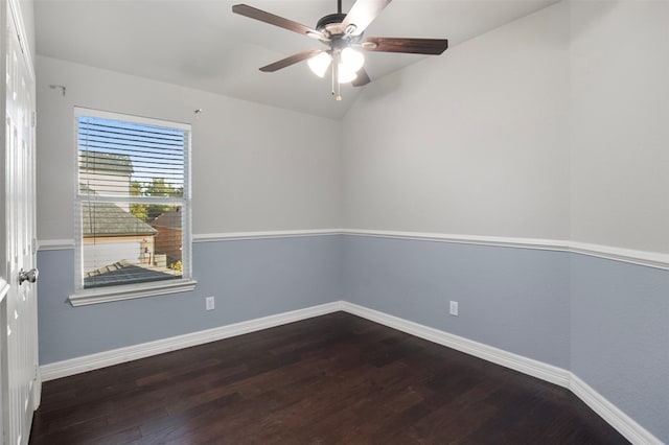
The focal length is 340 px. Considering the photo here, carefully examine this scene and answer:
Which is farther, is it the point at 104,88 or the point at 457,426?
the point at 104,88

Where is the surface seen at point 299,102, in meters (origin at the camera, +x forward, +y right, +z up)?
(3.62, -0.38, 1.29)

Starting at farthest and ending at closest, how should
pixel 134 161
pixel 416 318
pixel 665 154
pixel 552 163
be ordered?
1. pixel 416 318
2. pixel 134 161
3. pixel 552 163
4. pixel 665 154

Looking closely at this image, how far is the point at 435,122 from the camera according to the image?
3066 mm

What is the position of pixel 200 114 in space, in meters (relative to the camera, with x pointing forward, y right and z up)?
(3.06, -1.22, 0.98)

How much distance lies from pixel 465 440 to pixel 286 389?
1142 millimetres

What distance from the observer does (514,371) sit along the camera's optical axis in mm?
2512

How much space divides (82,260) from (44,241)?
272 mm

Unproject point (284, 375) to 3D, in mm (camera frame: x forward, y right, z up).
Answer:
(2496, -367, -1133)

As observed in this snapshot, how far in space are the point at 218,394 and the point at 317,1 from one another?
2705 millimetres

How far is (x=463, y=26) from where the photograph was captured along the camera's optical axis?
2600 mm

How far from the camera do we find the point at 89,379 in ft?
7.92

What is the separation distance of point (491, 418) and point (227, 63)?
3.24 meters

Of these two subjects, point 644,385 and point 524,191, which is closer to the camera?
point 644,385

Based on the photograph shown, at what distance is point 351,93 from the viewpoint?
3742 mm

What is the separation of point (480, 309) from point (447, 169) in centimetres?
122

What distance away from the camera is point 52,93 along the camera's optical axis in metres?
2.40

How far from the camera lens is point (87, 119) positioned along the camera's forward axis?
254 cm

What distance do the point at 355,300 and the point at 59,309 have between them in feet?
8.94

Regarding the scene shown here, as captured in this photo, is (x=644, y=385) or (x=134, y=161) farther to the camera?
(x=134, y=161)

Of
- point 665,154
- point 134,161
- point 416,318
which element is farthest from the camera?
point 416,318

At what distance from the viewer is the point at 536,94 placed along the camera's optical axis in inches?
94.2

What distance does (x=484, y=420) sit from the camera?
1957mm
